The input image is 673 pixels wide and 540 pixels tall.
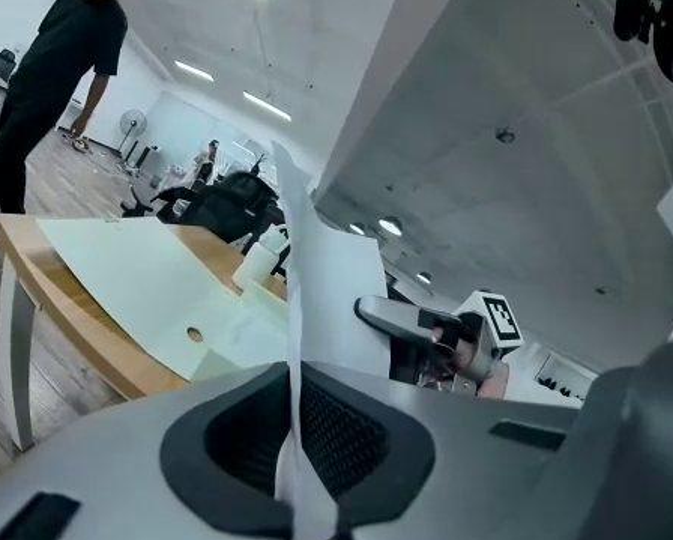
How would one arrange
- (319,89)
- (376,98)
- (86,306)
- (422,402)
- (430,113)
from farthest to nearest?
(319,89) > (430,113) > (376,98) > (86,306) > (422,402)

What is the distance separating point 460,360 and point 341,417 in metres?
0.17

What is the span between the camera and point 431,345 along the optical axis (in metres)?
0.21

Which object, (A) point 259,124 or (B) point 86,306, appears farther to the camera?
(A) point 259,124

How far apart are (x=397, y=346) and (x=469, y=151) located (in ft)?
12.31

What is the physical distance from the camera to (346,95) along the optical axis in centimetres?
336.4

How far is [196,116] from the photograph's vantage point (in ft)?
12.96

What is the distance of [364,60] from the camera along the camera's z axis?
2.56 meters

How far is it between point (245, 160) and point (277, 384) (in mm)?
5625

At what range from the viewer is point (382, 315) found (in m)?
0.22

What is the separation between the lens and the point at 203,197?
34.78 inches

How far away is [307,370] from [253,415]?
31 millimetres

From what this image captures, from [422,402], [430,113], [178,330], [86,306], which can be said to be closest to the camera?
[422,402]

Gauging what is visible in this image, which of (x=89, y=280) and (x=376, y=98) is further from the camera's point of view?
(x=376, y=98)

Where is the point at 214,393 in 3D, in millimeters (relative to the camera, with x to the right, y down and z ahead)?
(-42, 46, 69)

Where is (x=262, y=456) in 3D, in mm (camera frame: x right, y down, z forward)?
(-27, 81, 79)

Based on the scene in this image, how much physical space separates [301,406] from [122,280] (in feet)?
1.29

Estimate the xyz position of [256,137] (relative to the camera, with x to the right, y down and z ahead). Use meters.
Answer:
(-1.799, -3.189, 4.662)

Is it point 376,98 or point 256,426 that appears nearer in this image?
point 256,426

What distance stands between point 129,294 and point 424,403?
1.371ft

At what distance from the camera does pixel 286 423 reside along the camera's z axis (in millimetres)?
100

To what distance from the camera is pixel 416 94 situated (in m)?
2.45

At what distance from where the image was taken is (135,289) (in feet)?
0.96
